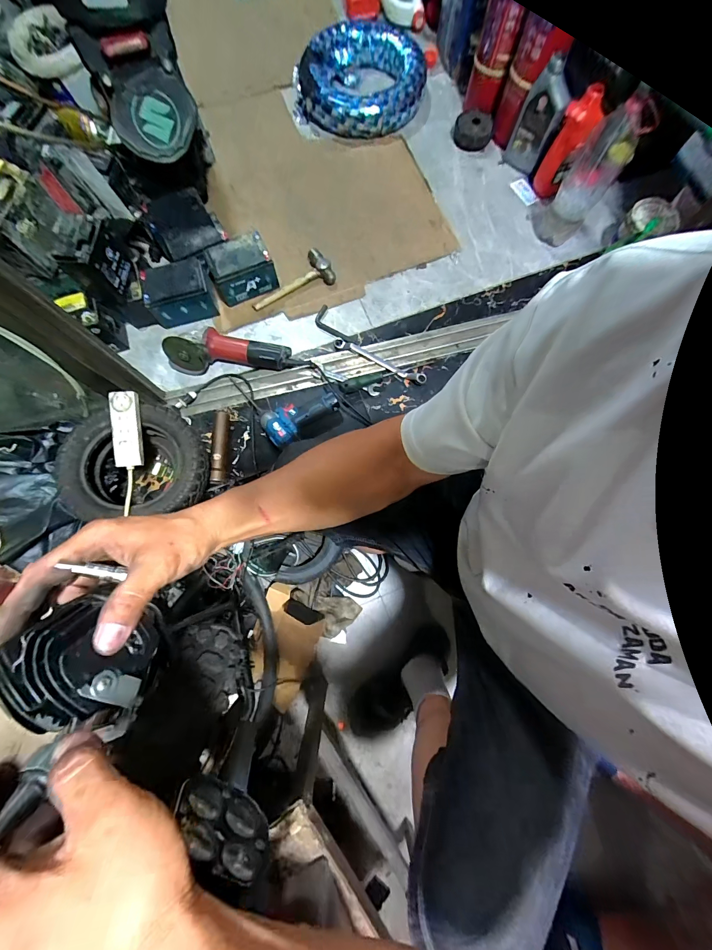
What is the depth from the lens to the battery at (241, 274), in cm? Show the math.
Edges: (227, 239), (251, 300)
Physical size across the line of sight: about 16.7 cm
Size in pixels = sqrt((251 - 227)^2 + (300 - 239)^2) = 66 px
Focal length: about 340 px
Distance = focal length * physical size / size in pixels = 340 * 16.7 / 66 = 86.0 cm
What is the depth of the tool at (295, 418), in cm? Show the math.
Edges: (265, 435), (334, 393)
Physical size across the line of sight: about 19.5 cm
Size in pixels = sqrt((334 - 265)^2 + (435 - 393)^2) = 81 px
Distance = focal length * physical size / size in pixels = 340 * 19.5 / 81 = 81.9 cm
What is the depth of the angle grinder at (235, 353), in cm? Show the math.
Edges: (164, 353), (289, 348)
Physical size across the line of sight: about 31.1 cm
Size in pixels = sqrt((289 - 164)^2 + (353 - 348)^2) = 125 px
Distance = focal length * physical size / size in pixels = 340 * 31.1 / 125 = 84.6 cm
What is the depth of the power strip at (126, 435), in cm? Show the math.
Edges: (122, 391), (129, 469)
Physical size across the line of sight: about 15.3 cm
Size in pixels = sqrt((129 - 122)^2 + (469 - 391)^2) = 78 px
Distance = focal length * physical size / size in pixels = 340 * 15.3 / 78 = 66.7 cm
